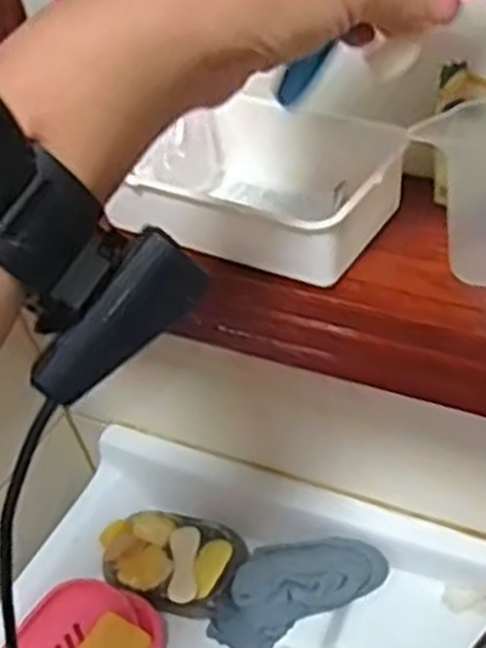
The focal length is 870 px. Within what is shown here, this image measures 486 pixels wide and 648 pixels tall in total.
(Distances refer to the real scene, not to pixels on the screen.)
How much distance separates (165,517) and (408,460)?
0.25 meters

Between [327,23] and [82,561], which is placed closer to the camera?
[327,23]

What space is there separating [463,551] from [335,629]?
140 mm

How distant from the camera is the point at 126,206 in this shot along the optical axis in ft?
1.64

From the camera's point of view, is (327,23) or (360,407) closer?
(327,23)

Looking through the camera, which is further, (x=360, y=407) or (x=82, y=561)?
(x=82, y=561)

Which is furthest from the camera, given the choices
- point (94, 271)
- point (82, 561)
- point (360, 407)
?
point (82, 561)

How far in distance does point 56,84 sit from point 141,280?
0.07 metres

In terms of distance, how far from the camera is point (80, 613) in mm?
793

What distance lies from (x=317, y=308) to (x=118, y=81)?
0.22 metres

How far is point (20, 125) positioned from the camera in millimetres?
272

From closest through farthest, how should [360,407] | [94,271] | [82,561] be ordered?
1. [94,271]
2. [360,407]
3. [82,561]

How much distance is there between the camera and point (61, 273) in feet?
0.98

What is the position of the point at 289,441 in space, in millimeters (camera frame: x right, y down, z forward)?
(45, 114, 837)

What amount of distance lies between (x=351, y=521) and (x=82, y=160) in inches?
23.24

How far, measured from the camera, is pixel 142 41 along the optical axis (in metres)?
0.28

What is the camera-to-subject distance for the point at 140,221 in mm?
506

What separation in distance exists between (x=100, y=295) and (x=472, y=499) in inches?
20.35

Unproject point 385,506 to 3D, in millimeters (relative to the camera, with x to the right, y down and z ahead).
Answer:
(133, 171, 793)

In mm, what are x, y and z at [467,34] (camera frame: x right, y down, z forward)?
(116, -145, 465)

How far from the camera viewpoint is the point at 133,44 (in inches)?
11.07

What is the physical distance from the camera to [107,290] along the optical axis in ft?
1.02

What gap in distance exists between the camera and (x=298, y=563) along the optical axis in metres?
0.75
